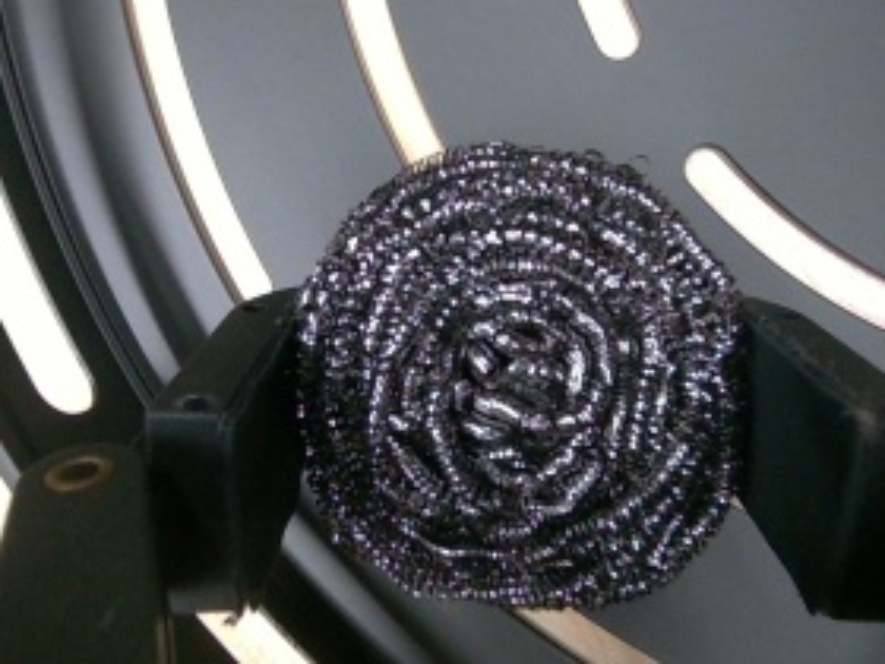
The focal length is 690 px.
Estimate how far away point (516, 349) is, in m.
0.079
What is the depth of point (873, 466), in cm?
6.4
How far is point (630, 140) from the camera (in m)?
0.124
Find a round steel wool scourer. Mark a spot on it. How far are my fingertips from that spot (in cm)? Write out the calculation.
Where the fingertips would meet: pixel (495, 324), depth: about 11.2 cm
Round steel wool scourer: pixel (519, 301), depth: about 7.9 cm
Forward = object depth - fingertip depth = 7.9 - 11.2 = -3.3 cm
Right of the fingertips: about 0.0 cm
Down from the fingertips: about -0.4 cm
Straight-line distance = sqrt(forward^2 + right^2 + down^2) = sqrt((-3.3)^2 + 0.0^2 + (-0.4)^2) = 3.3 cm
